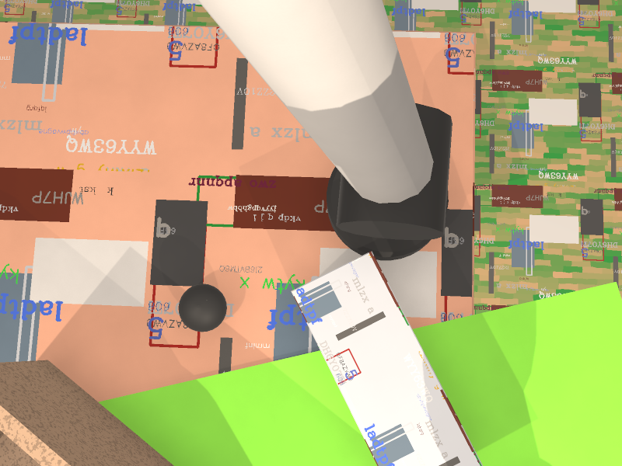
1. Find the distance between pixel 86,154 and the camera.
27.9 in
2. Which is closer: pixel 310,113, the ball at 202,307?
pixel 310,113
3. Depth-wise, how much farther is pixel 114,72 than pixel 382,88?
14.9 in
4. Please tell me the depth of pixel 284,123 as seen from the camera.
27.9 in
5. How far off is pixel 570,57 from whoever took this picture?
54.2 in
6. Report the depth value at pixel 584,394.
25.9 in
